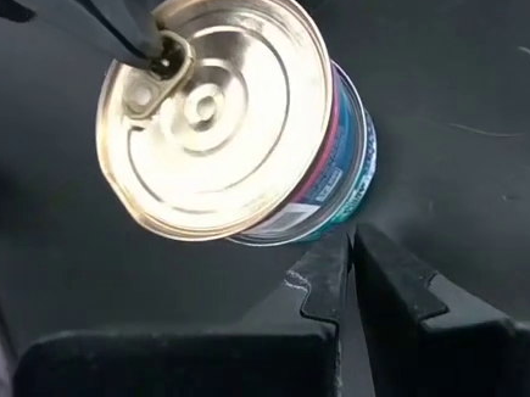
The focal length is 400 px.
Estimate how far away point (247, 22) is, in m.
0.127
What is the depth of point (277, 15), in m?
0.122
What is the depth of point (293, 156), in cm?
11.5
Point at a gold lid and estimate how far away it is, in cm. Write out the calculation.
Pixel: (205, 161)
Endpoints: (133, 216), (298, 5)
Span in the image = √((298 − 133)² + (216 − 5)²) = 268 px
Real span ≈ 8.3 cm
Depth = focal length × real span / span in the image = 400 × 8.3 / 268 = 12.4 cm
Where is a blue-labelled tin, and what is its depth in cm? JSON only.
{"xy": [329, 191], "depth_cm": 13.8}
